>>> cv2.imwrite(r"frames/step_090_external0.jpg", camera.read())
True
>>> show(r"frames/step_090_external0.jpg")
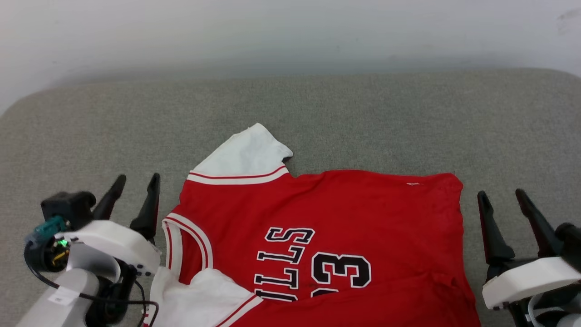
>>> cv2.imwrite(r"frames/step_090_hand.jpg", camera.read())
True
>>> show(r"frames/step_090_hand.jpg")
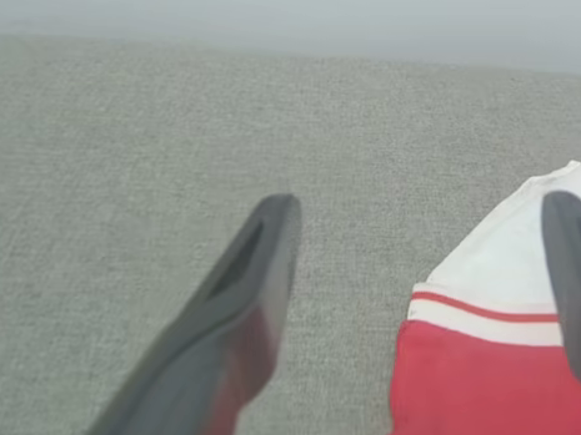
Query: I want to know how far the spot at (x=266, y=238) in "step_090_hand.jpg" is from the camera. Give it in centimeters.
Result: 9.5 cm
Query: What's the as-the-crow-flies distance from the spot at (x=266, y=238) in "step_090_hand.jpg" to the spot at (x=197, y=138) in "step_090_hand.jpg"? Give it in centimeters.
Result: 25.4 cm
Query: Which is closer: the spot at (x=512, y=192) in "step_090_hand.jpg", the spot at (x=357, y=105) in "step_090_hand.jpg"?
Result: The spot at (x=512, y=192) in "step_090_hand.jpg"
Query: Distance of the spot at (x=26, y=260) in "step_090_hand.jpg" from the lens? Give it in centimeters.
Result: 28.0 cm
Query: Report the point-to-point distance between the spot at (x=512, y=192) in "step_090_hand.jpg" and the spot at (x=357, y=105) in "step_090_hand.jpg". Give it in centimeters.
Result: 11.5 cm
